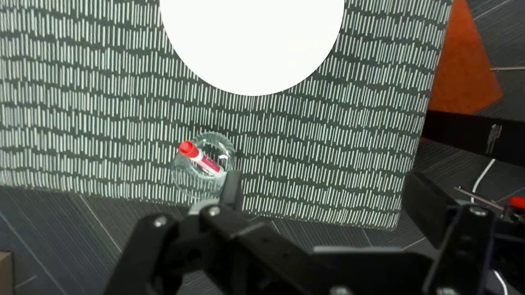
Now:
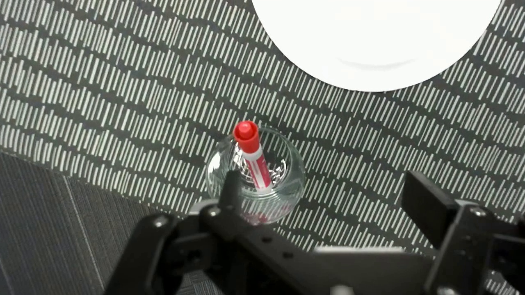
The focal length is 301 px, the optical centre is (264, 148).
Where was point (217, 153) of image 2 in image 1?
[181, 158]
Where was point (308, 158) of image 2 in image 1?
[244, 146]
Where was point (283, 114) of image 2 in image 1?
[219, 121]
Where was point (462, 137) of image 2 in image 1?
[342, 108]
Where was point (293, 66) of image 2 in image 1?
[217, 89]
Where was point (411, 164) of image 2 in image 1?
[312, 133]
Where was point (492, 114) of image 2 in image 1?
[358, 88]
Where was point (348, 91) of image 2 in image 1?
[258, 97]
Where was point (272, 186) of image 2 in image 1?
[223, 170]
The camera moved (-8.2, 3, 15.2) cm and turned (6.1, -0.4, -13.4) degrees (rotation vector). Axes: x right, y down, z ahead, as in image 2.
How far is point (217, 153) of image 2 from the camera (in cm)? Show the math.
Same point in image 1: (181, 158)
Lens distortion: small
Without the rotation = (181, 158) rotated by (-6.1, 0.4, 13.4) degrees = (179, 171)
Disparity in x = 179 - 217 = -38 px
Pixels from centre = 179 - 264 = -85 px
Depth = (focal length · move right - pixels from centre · move ahead) / disparity = (301 · (-8.2) - (-85) · 15.2) / (-38) = (-2468.2 - (-1292)) / (-38) = -1176.2 / (-38) = 31.0 cm
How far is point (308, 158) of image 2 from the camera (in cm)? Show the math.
Same point in image 1: (244, 146)
Lens distortion: small
Without the rotation = (244, 146) rotated by (-6.1, 0.4, 13.4) degrees = (243, 173)
Disparity in x = 243 - 308 = -65 px
Pixels from centre = 243 - 264 = -21 px
Depth = (focal length · move right - pixels from centre · move ahead) / disparity = (301 · (-8.2) - (-21) · 15.2) / (-65) = (-2468.2 - (-319.2)) / (-65) = -2149 / (-65) = 33.1 cm
